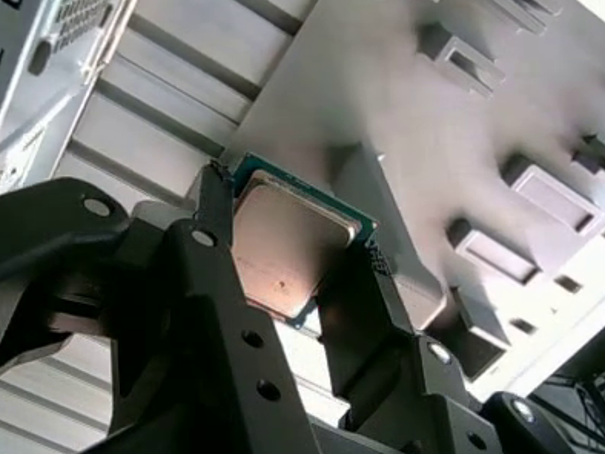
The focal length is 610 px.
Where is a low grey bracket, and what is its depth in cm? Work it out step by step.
Location: (453, 57)
Edges: (421, 34), (495, 86)
Size in the image = √((495 - 421)² + (86 - 34)²) = 90 px
Actual size ≈ 4.6 cm
Depth = focal length · actual size / size in the image = 610 · 4.6 / 90 = 31.2 cm
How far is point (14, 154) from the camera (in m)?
0.206
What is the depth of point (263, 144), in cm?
34.1
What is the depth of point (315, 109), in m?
0.329
